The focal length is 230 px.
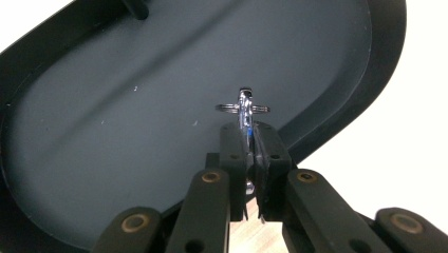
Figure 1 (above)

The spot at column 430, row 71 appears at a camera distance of 18.2 cm.
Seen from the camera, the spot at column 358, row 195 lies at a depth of 18.1 cm.
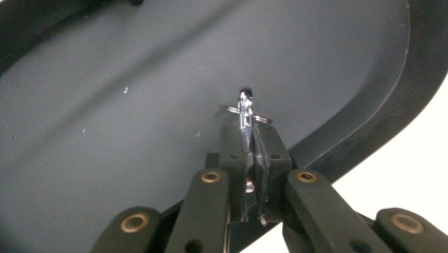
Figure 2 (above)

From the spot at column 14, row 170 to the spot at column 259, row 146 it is 13.9 cm.
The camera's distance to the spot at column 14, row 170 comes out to 12.9 cm.
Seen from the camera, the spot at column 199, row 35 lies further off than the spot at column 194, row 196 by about 7.0 cm.
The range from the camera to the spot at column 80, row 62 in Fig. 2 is 12.8 cm.
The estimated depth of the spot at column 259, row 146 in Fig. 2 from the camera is 9.1 cm.
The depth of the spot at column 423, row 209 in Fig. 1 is 18.7 cm.
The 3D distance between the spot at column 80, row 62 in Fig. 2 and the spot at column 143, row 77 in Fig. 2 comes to 3.6 cm.
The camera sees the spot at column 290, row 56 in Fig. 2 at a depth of 14.0 cm.
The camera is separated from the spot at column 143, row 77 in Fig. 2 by 13.2 cm.
